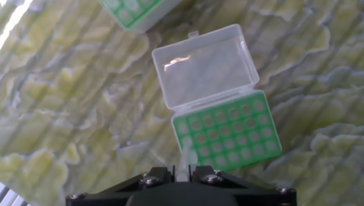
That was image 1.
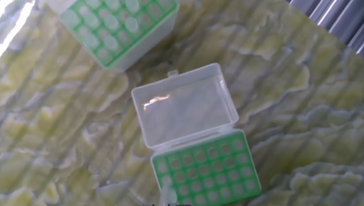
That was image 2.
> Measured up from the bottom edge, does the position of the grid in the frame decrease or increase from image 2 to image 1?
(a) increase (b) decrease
(a) increase
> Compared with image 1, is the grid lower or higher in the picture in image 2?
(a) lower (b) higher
(a) lower
